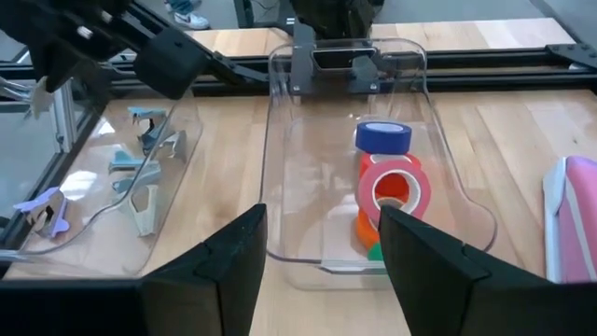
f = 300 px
**Question:** Which way would a fan aimed from the pink stapler located at (571,178) at the purple staple remover located at (48,202) push the air, right or left as seen by the camera?
**Answer:** left

**Question:** To switch this shot from landscape to portrait, suppose you rotate it a quarter turn to the right, clockwise. Would the purple staple remover located at (48,202) then sit above or below the pink stapler located at (571,178)?
**Answer:** above

